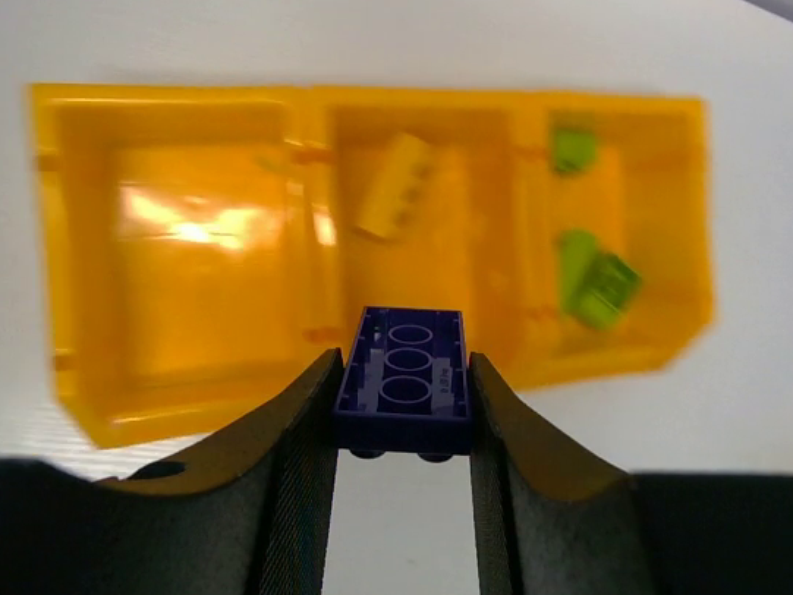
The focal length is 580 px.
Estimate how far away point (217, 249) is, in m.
0.343
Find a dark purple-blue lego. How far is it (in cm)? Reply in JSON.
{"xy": [403, 402], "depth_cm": 12.9}
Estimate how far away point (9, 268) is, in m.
0.315
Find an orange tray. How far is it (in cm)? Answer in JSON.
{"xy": [211, 263], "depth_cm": 34.2}
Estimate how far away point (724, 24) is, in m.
0.440
